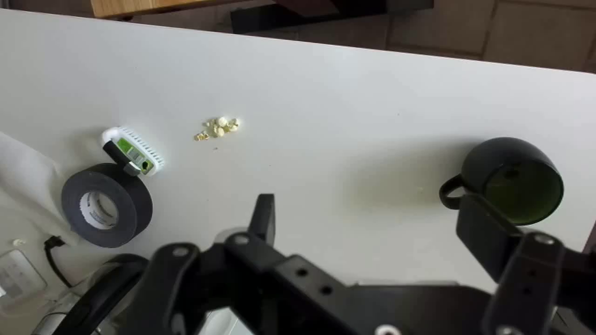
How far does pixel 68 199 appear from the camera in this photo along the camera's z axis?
0.622 meters

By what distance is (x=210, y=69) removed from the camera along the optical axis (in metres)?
0.544

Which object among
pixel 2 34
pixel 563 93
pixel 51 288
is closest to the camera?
pixel 563 93

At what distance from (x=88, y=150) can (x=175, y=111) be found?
20.4 centimetres

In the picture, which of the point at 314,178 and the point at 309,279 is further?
the point at 314,178

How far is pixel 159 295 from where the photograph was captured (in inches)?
3.51

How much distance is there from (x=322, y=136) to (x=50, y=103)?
19.81 inches

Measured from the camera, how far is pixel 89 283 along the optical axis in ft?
2.282

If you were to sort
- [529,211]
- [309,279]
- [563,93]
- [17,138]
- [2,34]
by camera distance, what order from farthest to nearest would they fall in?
[17,138] > [2,34] > [563,93] > [529,211] > [309,279]

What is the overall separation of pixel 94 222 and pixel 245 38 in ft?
1.452

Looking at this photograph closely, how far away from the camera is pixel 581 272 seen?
109 millimetres

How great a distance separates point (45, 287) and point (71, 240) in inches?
7.10

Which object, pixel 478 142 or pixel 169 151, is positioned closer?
pixel 478 142

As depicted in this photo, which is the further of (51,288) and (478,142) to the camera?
(51,288)

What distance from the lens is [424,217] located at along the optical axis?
1.832 feet

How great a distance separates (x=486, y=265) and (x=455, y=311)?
6.1cm

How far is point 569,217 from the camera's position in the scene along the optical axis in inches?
20.35

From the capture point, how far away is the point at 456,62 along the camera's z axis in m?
0.476

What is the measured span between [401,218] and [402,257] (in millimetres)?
73

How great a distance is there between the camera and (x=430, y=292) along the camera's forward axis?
9.3 centimetres

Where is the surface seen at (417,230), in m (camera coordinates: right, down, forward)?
(0.196, 0.102, 0.567)

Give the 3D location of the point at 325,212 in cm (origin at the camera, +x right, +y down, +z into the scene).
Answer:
(4.5, 7.5, 58.9)

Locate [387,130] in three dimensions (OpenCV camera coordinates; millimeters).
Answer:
(135, -60, 524)
